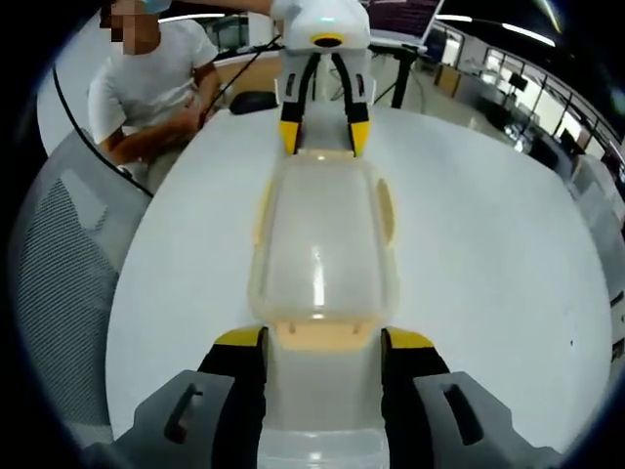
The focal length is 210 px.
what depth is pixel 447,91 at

approximately 2.969 meters

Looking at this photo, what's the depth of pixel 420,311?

approximately 0.139 meters

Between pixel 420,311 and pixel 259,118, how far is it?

approximately 0.356 meters

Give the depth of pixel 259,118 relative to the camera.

approximately 0.301 meters

